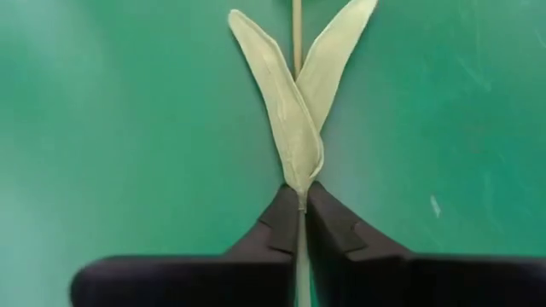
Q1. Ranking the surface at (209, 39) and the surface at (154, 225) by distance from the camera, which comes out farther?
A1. The surface at (209, 39).

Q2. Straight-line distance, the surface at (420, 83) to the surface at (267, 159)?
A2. 7.1 cm.

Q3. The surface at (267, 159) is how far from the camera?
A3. 10.9 cm.

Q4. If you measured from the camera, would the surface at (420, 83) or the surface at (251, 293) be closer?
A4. The surface at (251, 293).

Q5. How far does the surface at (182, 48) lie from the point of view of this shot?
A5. 12.7 cm.

